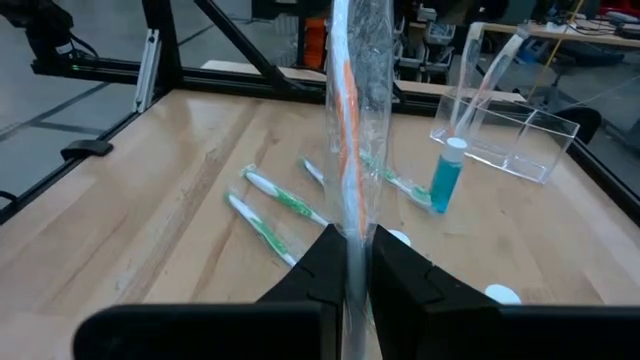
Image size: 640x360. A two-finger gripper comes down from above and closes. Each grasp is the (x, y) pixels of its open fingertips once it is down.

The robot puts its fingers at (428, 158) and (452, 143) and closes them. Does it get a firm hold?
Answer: No

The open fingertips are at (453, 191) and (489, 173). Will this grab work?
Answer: No

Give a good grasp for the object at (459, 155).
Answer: [[428, 161], [468, 167]]

